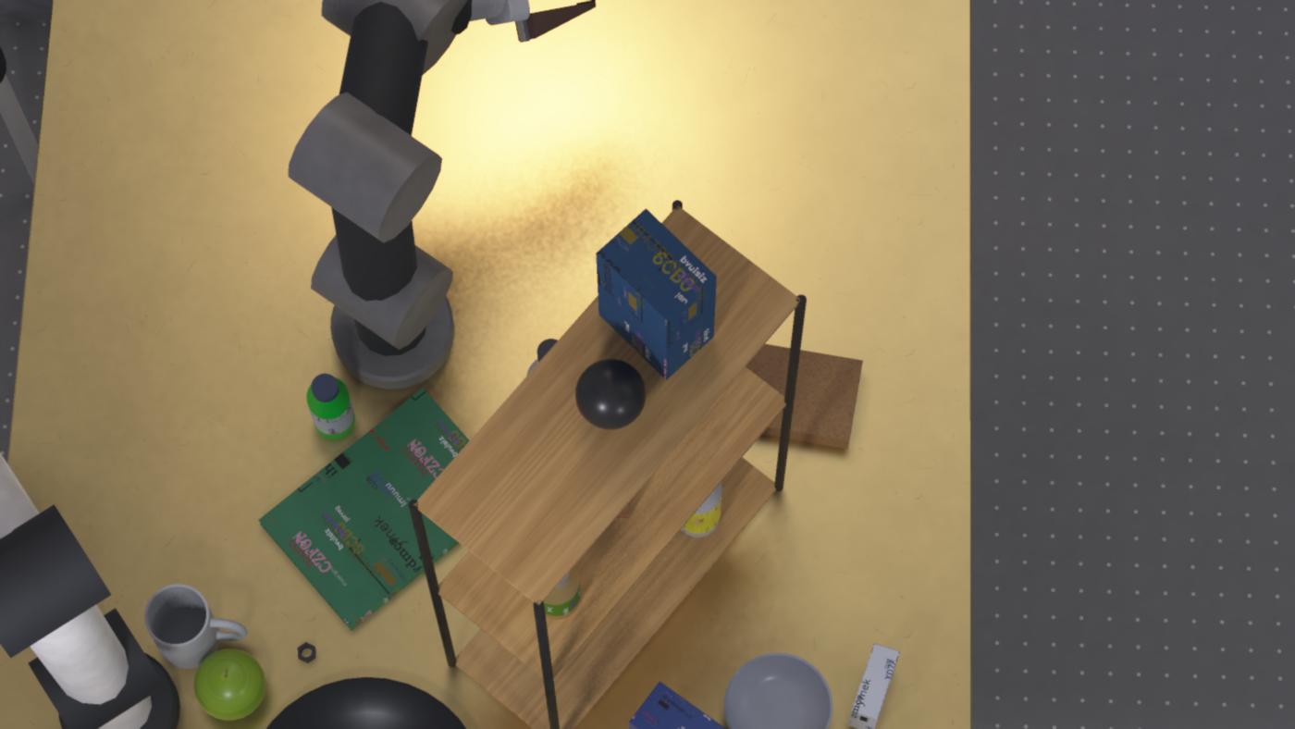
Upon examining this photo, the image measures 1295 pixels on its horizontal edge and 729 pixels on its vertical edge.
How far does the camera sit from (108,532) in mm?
3771

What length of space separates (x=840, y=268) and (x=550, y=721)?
67.5 centimetres

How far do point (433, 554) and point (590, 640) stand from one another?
202 mm

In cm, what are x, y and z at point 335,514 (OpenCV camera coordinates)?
(-35.2, 16.9, 376.1)

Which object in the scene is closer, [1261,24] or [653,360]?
[653,360]

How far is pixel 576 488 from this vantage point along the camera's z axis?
123.42 inches

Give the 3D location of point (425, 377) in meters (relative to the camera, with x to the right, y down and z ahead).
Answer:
(-0.254, 0.015, 3.818)

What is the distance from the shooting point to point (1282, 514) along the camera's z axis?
4.67 metres

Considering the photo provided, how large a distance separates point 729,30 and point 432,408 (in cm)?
58.7

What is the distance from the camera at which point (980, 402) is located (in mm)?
4725

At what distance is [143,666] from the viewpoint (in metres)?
3.50

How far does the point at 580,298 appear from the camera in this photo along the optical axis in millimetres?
3860

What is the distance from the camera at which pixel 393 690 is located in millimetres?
3690

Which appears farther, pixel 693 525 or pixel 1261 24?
pixel 1261 24

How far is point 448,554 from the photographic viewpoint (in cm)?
376.1

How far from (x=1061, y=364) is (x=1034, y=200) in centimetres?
25.3

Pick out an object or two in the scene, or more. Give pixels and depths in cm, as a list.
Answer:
- nut (311, 656): 371.3 cm
- mug (186, 625): 373.1 cm

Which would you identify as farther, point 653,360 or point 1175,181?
point 1175,181
